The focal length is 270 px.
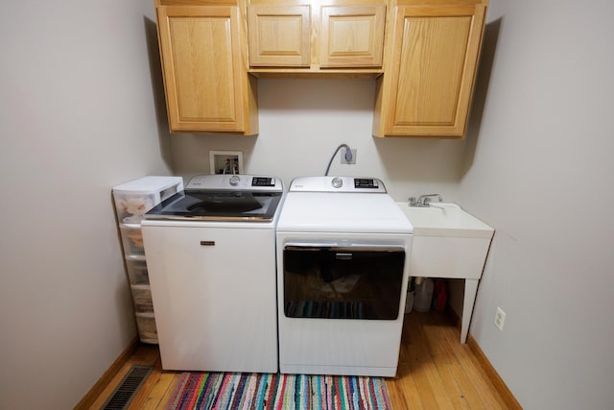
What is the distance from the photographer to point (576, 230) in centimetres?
103

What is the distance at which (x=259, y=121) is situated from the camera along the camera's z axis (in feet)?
6.22

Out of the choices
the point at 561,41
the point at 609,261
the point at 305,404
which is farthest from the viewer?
the point at 305,404

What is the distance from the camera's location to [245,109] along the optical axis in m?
1.58

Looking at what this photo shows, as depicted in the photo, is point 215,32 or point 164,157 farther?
point 164,157

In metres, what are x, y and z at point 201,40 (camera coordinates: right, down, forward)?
(-0.57, -0.89, 1.46)

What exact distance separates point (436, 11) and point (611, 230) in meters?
1.22

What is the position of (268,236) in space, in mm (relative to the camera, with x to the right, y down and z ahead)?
(-179, 146, 1251)

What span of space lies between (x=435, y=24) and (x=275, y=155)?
3.90ft

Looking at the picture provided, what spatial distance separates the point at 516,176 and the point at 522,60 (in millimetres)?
563

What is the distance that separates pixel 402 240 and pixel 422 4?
1201mm

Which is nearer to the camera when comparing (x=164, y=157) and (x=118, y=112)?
(x=118, y=112)

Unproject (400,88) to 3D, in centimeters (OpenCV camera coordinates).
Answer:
(52, -65, 151)

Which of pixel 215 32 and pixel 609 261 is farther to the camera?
pixel 215 32

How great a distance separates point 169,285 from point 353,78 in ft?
5.32

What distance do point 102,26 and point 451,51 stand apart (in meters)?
1.75

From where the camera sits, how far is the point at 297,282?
1293mm

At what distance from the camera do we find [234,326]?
140 centimetres

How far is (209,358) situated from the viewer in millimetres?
1477

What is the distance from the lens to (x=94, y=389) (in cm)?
134

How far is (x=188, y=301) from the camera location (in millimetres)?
1365

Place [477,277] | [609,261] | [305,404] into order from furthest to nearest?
[477,277], [305,404], [609,261]

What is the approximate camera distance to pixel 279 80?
1813 millimetres
